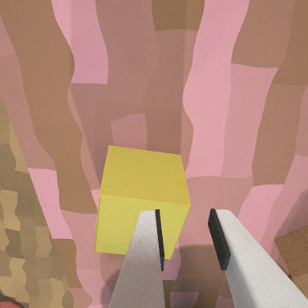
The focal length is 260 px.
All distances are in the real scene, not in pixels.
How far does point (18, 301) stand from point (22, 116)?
0.247 metres

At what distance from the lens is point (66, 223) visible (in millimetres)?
214

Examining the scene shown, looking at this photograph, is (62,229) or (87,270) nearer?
(62,229)

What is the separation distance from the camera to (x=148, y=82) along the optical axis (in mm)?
149

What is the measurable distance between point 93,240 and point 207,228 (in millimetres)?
99

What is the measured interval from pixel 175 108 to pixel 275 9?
6.9 cm

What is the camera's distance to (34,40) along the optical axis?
0.437 feet

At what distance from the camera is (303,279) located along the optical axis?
8.06 inches

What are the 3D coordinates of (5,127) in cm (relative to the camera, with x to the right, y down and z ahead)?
(-9.6, -1.7, 16.4)

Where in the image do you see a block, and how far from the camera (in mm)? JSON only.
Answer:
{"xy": [137, 192], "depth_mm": 139}

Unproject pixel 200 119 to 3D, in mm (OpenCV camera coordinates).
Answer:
(28, -21, 163)

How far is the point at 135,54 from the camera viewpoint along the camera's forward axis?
0.140 metres

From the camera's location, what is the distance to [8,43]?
0.437 feet

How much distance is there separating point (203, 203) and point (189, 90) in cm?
9.3

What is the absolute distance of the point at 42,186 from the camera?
0.624ft

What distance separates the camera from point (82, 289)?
0.273 metres
